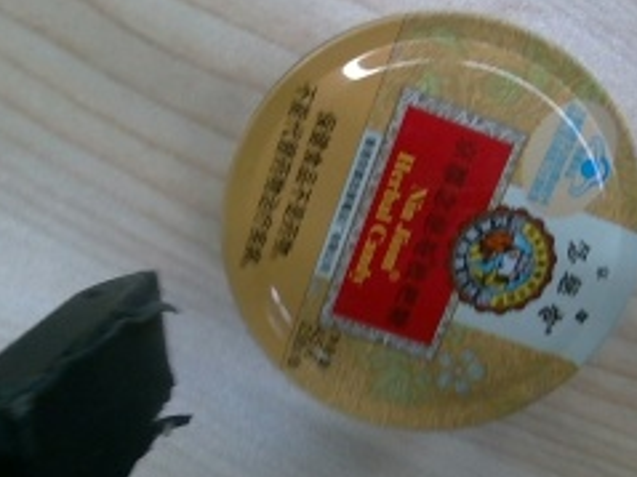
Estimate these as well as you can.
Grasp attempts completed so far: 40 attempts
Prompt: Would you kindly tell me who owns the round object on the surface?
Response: Sorry, the photo can't show that.

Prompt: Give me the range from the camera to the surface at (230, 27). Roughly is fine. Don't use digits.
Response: eleven centimetres

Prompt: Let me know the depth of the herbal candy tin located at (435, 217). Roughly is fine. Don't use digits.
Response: nine centimetres

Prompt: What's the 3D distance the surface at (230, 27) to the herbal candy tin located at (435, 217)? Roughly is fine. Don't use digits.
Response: five centimetres

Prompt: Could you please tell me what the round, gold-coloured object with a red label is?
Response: It is a tin of Nin Jiom herbal candy.

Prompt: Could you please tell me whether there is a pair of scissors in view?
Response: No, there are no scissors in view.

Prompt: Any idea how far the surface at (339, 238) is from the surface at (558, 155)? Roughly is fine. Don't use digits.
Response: four centimetres

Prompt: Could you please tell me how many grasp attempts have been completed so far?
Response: So far, 40 grasp attempts have been completed.

